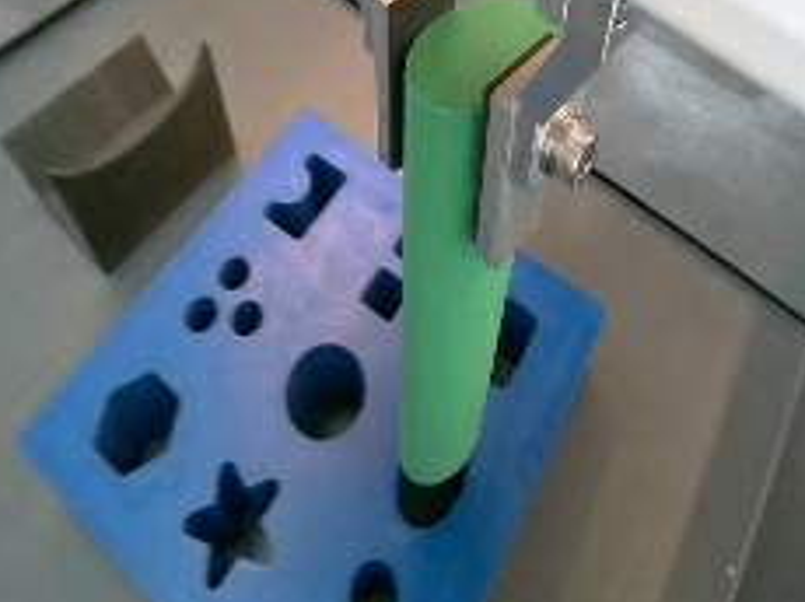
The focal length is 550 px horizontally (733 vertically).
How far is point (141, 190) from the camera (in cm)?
37.9
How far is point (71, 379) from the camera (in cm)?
29.2
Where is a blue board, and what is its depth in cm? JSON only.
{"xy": [229, 446], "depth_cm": 27.8}
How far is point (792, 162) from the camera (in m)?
0.372
